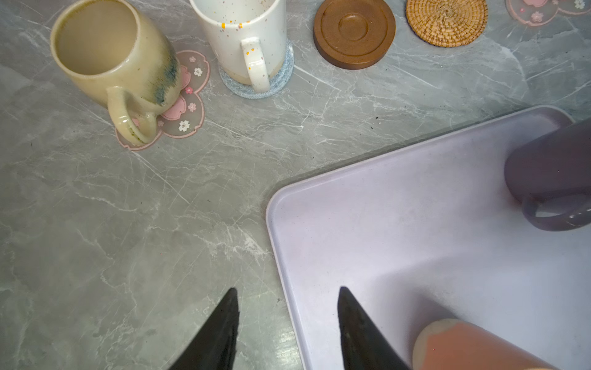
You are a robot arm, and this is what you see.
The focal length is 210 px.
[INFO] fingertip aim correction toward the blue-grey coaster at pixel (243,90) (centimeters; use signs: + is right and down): [-6, -7]
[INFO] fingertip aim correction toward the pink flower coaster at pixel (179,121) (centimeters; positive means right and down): [-14, -3]
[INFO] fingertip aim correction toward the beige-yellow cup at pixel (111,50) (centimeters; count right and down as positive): [-20, -11]
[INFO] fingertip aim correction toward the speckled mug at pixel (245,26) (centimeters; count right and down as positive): [-4, -12]
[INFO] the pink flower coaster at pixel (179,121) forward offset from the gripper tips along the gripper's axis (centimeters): 22
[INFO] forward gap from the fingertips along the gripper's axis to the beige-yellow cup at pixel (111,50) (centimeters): 22
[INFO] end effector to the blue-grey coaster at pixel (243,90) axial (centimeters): 23
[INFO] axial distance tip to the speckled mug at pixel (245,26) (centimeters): 16
